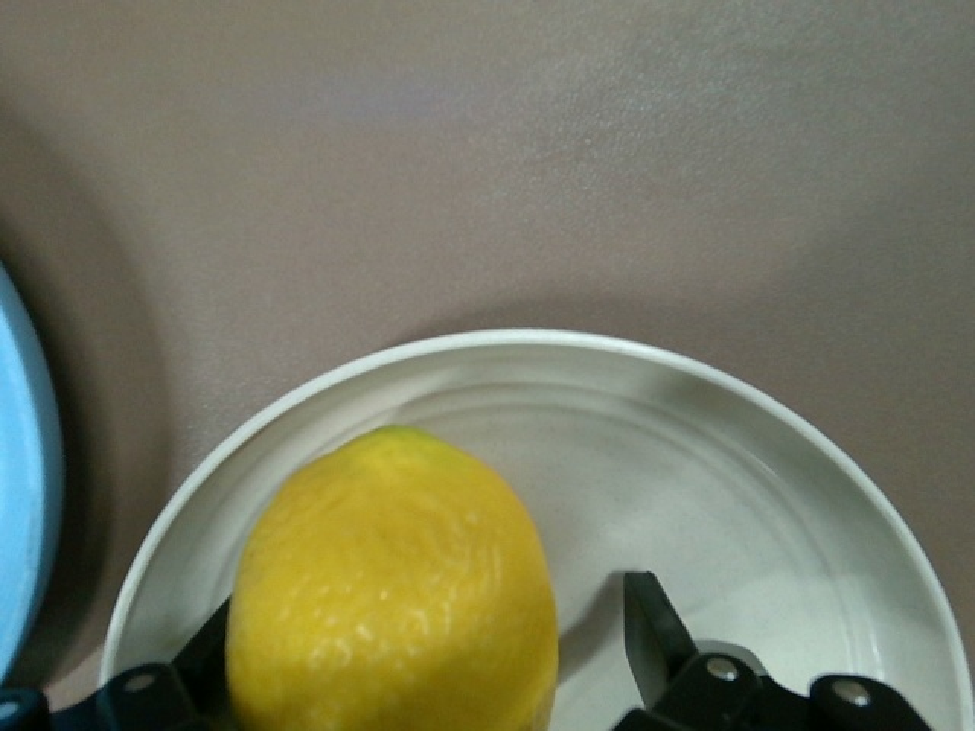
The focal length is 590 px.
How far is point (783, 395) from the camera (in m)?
0.141
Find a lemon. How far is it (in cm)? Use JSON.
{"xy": [393, 588], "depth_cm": 9.5}
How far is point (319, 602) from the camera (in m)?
0.094
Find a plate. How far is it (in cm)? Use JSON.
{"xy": [732, 488], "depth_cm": 13.3}
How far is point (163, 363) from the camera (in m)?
0.146
